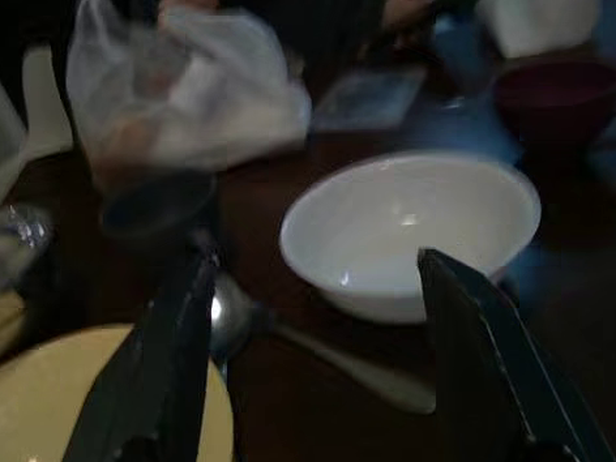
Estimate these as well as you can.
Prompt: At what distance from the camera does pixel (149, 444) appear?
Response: 6.5cm.

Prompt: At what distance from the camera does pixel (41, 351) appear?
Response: 35.3cm.

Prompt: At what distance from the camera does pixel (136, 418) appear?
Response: 6.7cm.

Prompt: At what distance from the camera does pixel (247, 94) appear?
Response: 54.6cm.

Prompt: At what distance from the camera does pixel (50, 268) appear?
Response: 38.0cm.

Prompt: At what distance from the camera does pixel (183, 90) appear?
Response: 52.8cm.

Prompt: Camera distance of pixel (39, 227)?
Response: 39.9cm.

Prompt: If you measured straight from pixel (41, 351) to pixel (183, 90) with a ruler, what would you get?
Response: 29.0cm.

